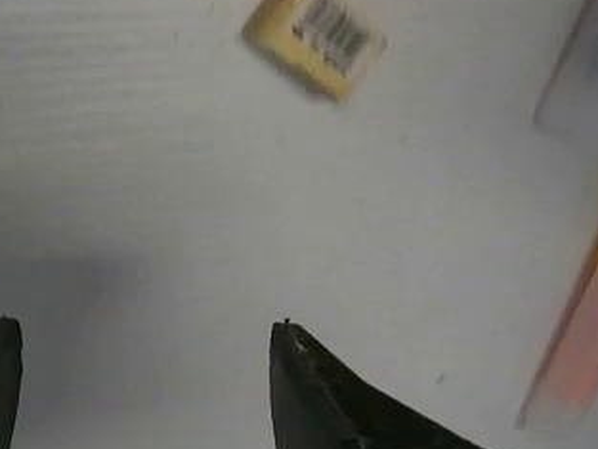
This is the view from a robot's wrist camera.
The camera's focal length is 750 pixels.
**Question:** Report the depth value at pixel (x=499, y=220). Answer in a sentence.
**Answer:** Pixel (x=499, y=220) is at a depth of 10.8 in.

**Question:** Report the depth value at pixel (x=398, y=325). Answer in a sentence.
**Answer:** Pixel (x=398, y=325) is at a depth of 10.8 in.

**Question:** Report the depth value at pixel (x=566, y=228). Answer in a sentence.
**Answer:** Pixel (x=566, y=228) is at a depth of 11.4 in.

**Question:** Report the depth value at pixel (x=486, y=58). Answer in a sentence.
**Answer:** Pixel (x=486, y=58) is at a depth of 9.6 in.

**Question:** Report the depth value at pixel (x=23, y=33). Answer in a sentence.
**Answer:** Pixel (x=23, y=33) is at a depth of 7.1 in.

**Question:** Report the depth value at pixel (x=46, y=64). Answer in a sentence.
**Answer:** Pixel (x=46, y=64) is at a depth of 7.3 in.

